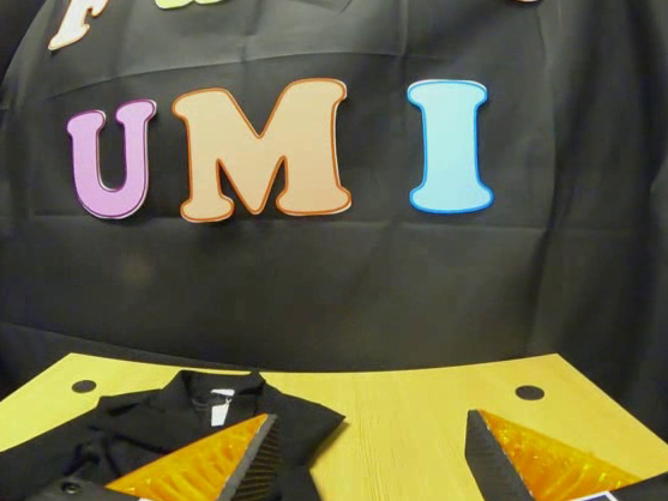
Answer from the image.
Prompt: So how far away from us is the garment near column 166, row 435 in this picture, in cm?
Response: 44.9 cm.

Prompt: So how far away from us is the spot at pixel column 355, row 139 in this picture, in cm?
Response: 70.8 cm.

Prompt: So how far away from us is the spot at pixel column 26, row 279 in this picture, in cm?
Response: 81.9 cm.

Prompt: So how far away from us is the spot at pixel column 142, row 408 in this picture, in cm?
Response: 51.1 cm.

